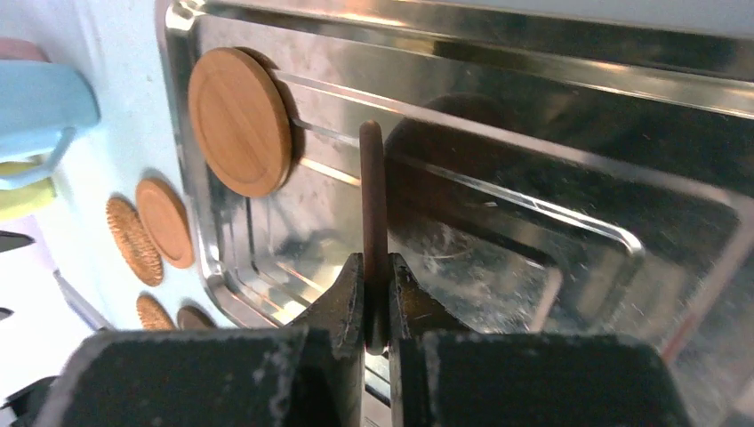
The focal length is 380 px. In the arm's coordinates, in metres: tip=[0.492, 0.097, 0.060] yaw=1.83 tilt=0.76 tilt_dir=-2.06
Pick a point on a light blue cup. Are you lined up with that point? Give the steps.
Light blue cup: at (48, 104)
Where the gripper would land if lowered vertically: (429, 222)
Error right in the picture ≈ -0.348 m
Error up in the picture ≈ 0.035 m
Picture right, in the arm's axes = (cos(yaw), sin(yaw)) = (cos(1.83), sin(1.83)) = (-0.256, 0.967)
Picture up, in the arm's axes = (-sin(yaw), cos(yaw)) = (-0.967, -0.256)
Move = error right · picture right + error up · picture up = -0.348 · (-0.256, 0.967) + 0.035 · (-0.967, -0.256) = (0.055, -0.345) m
Target = tip + move = (0.492, 0.097) + (0.055, -0.345) = (0.547, -0.248) m
Distance to move = √(0.055² + (-0.345)²) = 0.349 m
Lined up (within 0.02 m)? 0.349 ≥ 0.02, so no
